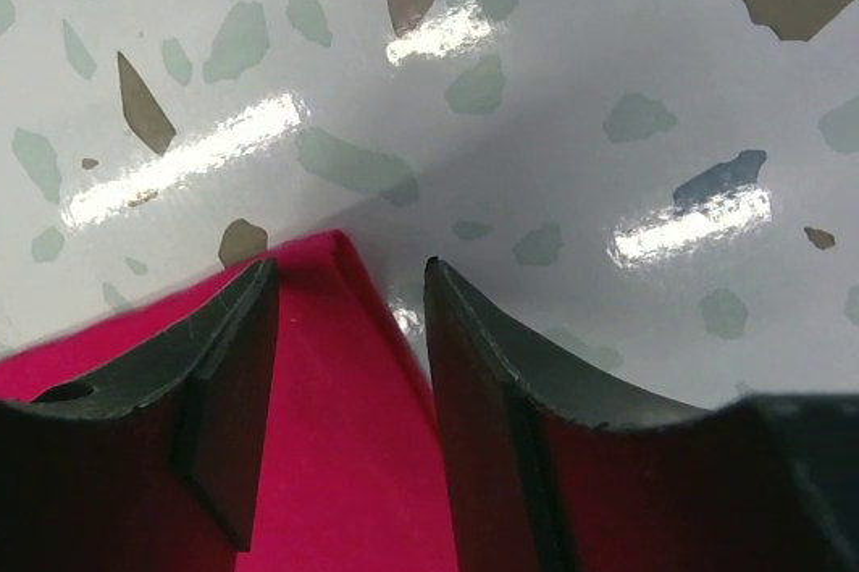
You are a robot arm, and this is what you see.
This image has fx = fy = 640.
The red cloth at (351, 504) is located 2.9 in from the end effector's fingertips.
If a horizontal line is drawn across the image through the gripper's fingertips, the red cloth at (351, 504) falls below it.
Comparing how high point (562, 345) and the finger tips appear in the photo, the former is lower.
